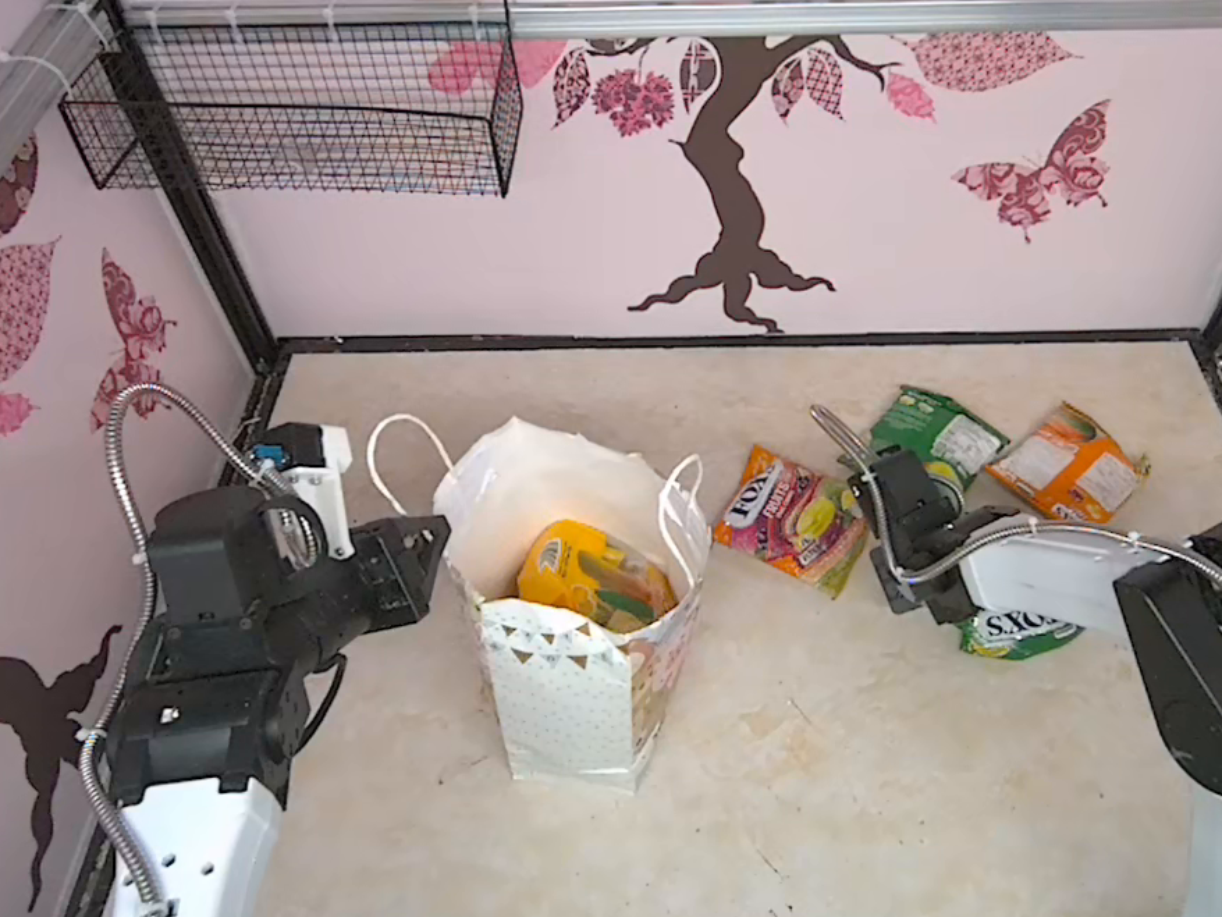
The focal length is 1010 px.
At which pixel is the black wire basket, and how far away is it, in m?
(416, 74), 0.956 m
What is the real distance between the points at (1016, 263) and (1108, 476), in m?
0.291
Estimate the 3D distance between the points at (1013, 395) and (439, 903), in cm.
80.7
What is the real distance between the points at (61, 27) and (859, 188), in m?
0.774
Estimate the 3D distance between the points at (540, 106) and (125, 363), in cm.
48.4
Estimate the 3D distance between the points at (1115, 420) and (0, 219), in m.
1.101
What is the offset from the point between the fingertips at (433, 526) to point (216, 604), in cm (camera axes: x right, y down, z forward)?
-5.8, 2.2, -21.4
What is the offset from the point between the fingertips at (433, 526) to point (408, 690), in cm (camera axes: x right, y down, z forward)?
-7.5, 17.1, 19.6
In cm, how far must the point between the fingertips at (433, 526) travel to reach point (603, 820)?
31.4
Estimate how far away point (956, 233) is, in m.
1.183
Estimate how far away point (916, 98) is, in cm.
105.2
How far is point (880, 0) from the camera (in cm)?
95.6
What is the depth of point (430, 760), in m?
0.903
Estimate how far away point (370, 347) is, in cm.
123.1
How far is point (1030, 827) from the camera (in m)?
0.877
